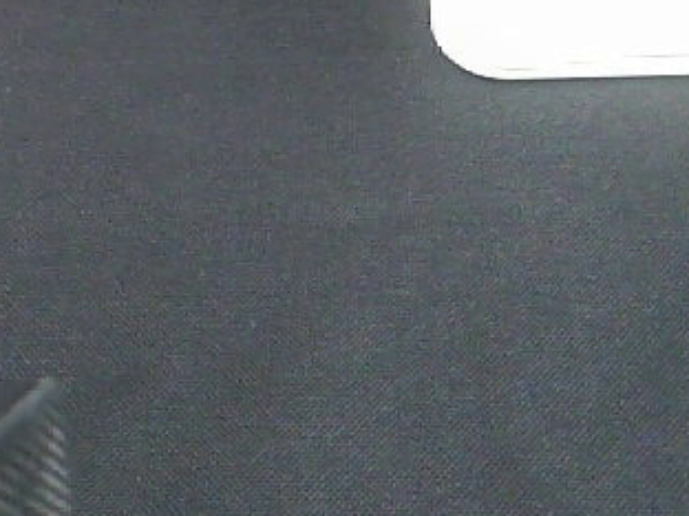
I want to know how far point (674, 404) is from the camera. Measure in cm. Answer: about 38.3 centimetres
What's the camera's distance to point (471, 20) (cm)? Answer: about 43.9 centimetres
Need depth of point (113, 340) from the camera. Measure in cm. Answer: about 40.8 centimetres
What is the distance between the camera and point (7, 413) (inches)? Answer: about 4.2 inches
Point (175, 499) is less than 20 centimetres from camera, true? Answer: no
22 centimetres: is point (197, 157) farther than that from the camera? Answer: yes
